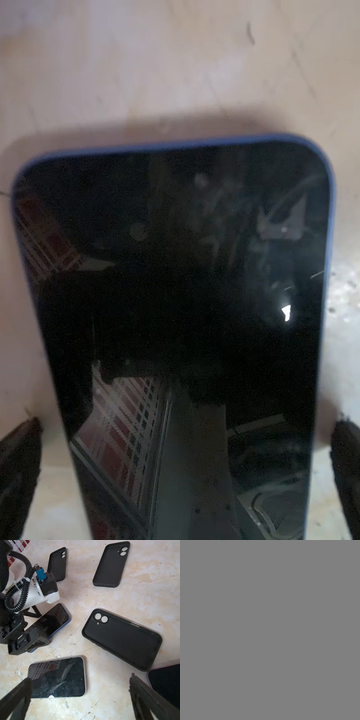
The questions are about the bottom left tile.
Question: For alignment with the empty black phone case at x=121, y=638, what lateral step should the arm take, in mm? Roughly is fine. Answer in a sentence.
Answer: To be in line with the empty black phone case at x=121, y=638, the fingertips should slide 89 mm to the right.

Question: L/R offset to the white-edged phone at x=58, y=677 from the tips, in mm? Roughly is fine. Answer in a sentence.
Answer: Measured sideways from the fingers, the position of the white-edged phone at x=58, y=677 is 47 mm to the left.

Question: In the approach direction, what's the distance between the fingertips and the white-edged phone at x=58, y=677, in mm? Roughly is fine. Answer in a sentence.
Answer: The gripper's remaining advance to be level with the white-edged phone at x=58, y=677 is 90 mm.

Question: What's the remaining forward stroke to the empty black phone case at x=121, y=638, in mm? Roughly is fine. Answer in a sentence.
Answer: The empty black phone case at x=121, y=638 lies ahead of the gripper tips, along the gripper axis, by 119 mm.

